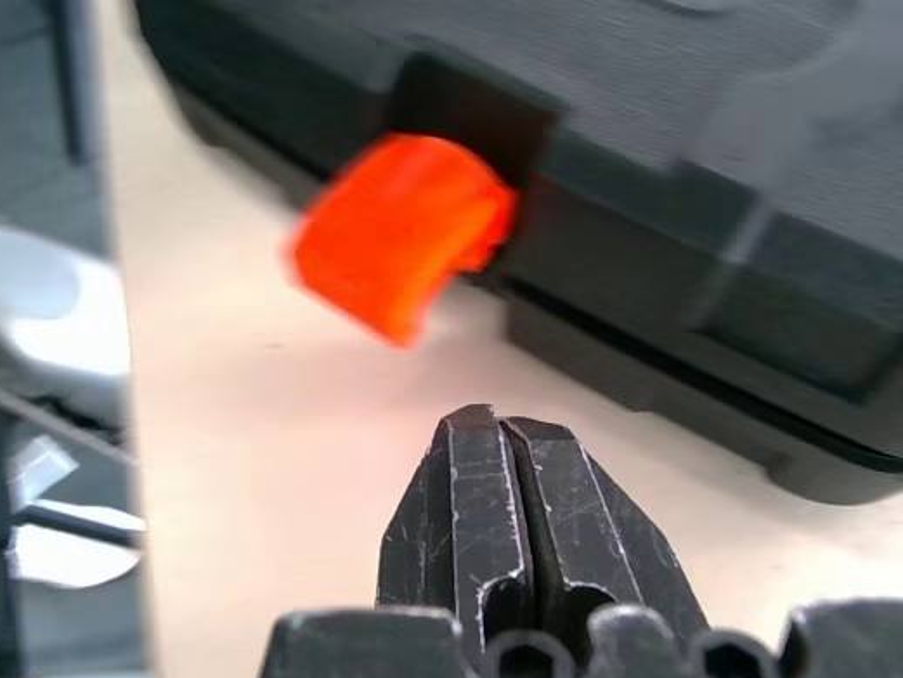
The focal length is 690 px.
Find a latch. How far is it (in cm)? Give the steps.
Pixel: (404, 231)
Opposite edges: (333, 307), (472, 151)
Size in the image = √((472 - 333)² + (307 - 151)²) = 209 px
Physical size ≈ 3.9 cm
Distance = focal length × physical size / size in the image = 690 × 3.9 / 209 = 12.9 cm
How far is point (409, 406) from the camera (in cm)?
17.9
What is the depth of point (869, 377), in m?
0.12
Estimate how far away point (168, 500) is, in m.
0.17
